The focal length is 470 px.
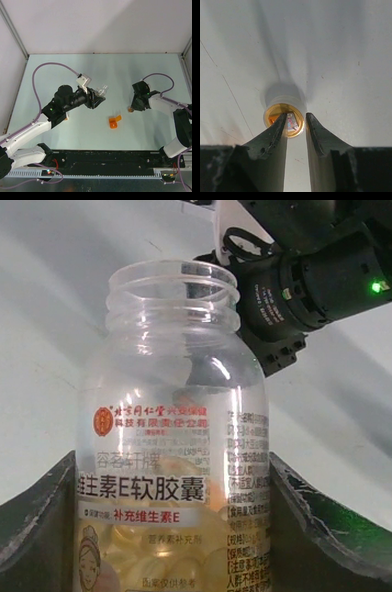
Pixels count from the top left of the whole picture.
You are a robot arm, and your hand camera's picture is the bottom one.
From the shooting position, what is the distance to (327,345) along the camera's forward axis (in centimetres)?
54.2

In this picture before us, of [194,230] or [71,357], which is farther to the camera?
[194,230]

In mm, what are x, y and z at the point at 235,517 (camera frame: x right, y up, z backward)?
(9, -27, -106)

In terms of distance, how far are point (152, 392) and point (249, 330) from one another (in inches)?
9.55

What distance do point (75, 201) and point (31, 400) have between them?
26.3 centimetres

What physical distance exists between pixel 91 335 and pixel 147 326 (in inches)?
13.59

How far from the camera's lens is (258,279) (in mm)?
317

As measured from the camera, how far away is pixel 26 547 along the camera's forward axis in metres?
0.08

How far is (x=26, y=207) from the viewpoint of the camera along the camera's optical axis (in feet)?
1.66

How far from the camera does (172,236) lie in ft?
1.81

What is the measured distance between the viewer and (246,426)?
0.11 meters

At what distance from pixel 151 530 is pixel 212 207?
0.30 meters

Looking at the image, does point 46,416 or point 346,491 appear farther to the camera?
point 346,491

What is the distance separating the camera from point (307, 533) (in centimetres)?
8.9

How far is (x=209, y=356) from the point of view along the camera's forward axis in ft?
0.37

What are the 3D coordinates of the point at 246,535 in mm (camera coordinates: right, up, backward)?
(11, -32, -108)

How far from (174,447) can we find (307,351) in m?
0.45

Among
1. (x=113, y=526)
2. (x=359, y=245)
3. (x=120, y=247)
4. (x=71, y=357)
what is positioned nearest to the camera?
(x=113, y=526)

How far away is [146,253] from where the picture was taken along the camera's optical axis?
0.53 metres

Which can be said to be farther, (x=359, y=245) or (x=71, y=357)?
(x=71, y=357)

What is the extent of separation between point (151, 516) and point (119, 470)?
0.041 feet

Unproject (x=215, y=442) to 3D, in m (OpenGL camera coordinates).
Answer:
(0.004, -0.010, -0.107)

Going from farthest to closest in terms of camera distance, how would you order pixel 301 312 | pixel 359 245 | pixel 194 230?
pixel 194 230, pixel 301 312, pixel 359 245
